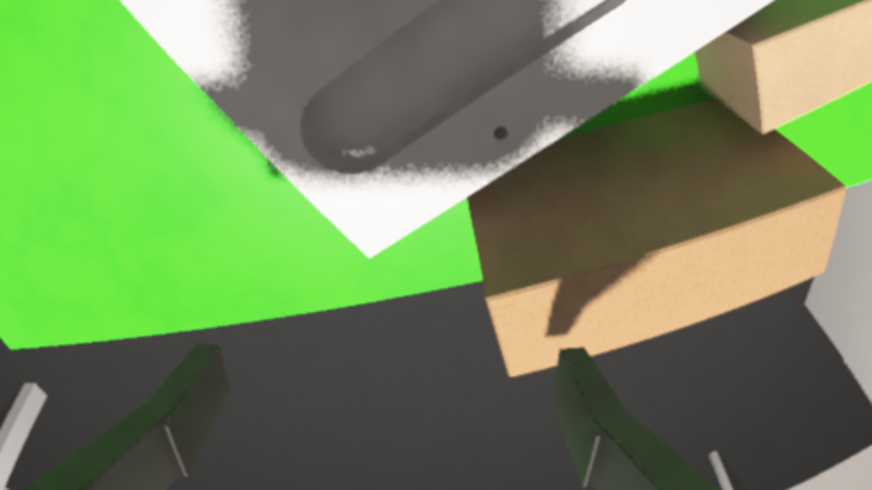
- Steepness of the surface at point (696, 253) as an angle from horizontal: 0°
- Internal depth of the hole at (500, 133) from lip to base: 4 mm
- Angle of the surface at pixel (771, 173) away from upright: 0°
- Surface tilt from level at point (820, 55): 0°
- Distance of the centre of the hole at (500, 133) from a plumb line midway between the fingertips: 52 mm
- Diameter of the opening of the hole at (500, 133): 4 mm
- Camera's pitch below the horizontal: 53°
